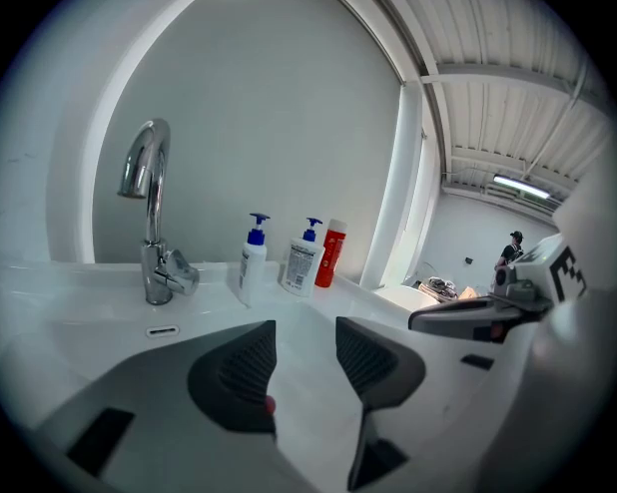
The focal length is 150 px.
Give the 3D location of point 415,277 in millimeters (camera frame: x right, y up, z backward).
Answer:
(2299, -678, -2807)

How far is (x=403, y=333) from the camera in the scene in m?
0.06

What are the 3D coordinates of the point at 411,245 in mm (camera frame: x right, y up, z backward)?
(1461, 19, -1892)

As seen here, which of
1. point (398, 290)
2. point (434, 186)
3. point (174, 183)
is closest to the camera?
point (174, 183)

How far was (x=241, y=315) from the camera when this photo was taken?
266mm

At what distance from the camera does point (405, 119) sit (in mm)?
966

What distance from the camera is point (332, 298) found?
0.42 m

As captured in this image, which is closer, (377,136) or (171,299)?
(171,299)

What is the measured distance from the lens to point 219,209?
405mm

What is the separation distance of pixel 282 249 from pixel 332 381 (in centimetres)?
48.5

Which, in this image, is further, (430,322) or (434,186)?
(434,186)

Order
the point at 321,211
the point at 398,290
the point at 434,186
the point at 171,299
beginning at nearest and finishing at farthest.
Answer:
1. the point at 171,299
2. the point at 321,211
3. the point at 398,290
4. the point at 434,186

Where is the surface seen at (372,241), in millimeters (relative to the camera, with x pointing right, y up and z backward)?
(555, 47, -1241)

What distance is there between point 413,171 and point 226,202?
1.40 m

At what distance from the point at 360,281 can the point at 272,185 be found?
1.16m

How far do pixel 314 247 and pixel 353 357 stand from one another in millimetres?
288

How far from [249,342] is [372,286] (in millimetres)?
1372

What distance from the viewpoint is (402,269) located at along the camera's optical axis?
6.377ft

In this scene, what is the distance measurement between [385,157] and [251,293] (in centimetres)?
128.7

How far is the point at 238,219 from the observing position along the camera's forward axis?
45.6 centimetres

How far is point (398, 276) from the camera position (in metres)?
1.96

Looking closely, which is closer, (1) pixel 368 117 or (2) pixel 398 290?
(1) pixel 368 117

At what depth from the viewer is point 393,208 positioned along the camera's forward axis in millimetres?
1127
